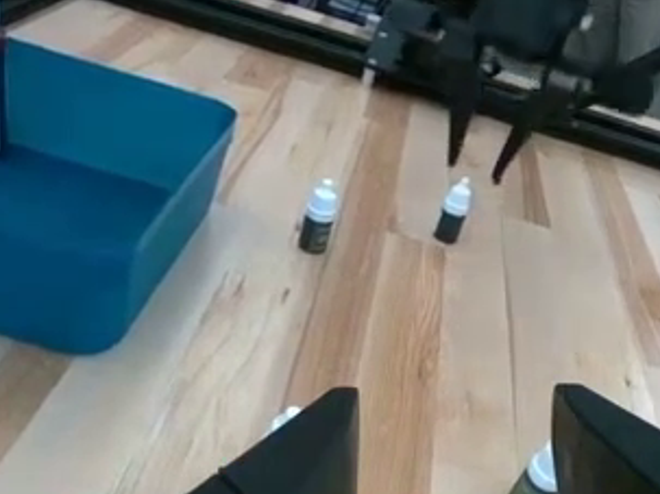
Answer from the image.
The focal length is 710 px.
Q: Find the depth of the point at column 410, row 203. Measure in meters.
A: 0.554 m
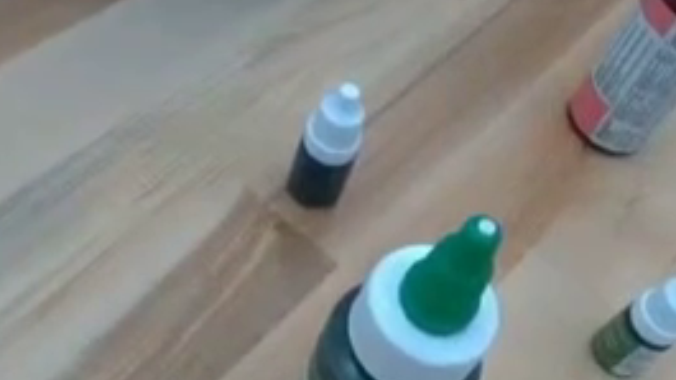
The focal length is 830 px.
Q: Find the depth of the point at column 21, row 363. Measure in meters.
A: 0.236 m
